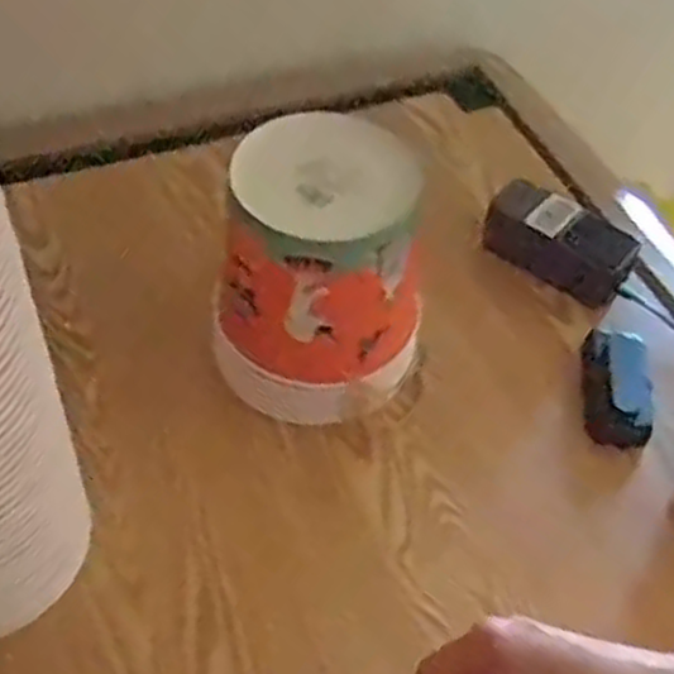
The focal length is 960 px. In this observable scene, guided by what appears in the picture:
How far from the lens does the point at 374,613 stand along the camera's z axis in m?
0.659

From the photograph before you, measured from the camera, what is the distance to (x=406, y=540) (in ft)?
2.261

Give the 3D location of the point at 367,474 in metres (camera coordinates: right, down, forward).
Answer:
(0.023, 0.106, 0.724)

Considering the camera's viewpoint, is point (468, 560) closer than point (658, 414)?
Yes

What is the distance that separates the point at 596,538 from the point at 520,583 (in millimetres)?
79

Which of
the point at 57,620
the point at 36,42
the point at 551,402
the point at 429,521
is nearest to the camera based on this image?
the point at 57,620

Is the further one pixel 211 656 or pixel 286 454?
pixel 286 454

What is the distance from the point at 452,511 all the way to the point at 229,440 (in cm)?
18.2

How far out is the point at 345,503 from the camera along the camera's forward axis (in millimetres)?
707

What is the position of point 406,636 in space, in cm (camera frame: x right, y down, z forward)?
(4.8, 20.8, 64.8)

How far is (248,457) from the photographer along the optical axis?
0.737 metres

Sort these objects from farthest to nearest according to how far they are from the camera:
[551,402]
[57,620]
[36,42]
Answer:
1. [36,42]
2. [551,402]
3. [57,620]

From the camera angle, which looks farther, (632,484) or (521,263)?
(521,263)

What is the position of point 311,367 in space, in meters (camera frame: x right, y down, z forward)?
(-0.019, 0.023, 0.703)

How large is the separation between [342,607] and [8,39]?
2.986 ft

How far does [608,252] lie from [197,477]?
1.336 feet

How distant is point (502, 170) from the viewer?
975mm

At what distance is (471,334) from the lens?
0.806 metres

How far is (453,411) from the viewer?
0.761 metres

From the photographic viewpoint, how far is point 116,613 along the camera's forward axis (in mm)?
639

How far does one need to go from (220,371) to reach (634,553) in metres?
0.353

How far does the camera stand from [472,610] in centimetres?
65.7

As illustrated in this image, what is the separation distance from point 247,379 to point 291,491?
0.106 meters
